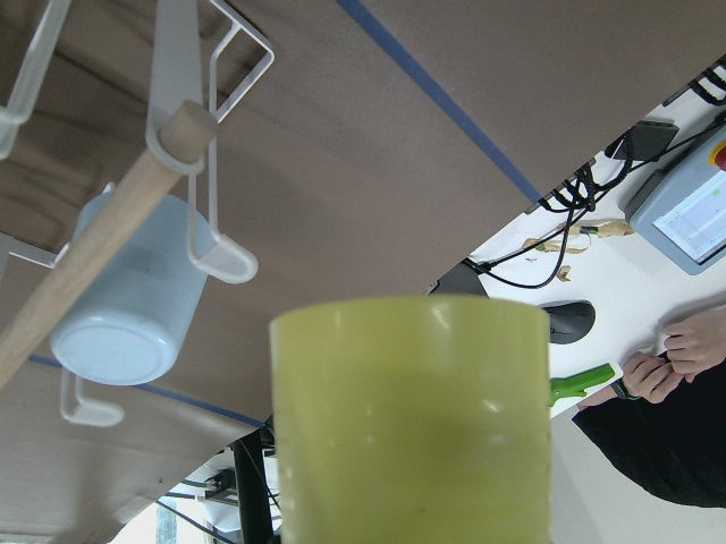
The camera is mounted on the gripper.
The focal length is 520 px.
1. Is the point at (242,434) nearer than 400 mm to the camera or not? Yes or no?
no
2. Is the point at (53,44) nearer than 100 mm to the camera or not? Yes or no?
no
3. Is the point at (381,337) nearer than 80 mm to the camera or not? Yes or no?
no
